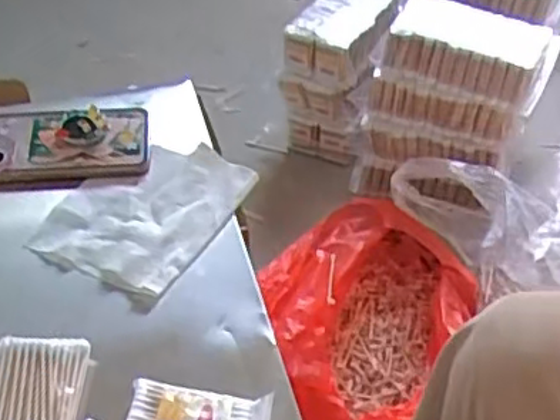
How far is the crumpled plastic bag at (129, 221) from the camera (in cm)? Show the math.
Edge pixels: (27, 247), (258, 177)
True size: about 18.5 cm
Apparent size = sqrt((258 - 27)^2 + (247 - 177)^2) = 241 px
Focal length: about 810 px
Distance = focal length * true size / apparent size = 810 * 18.5 / 241 = 62.2 cm
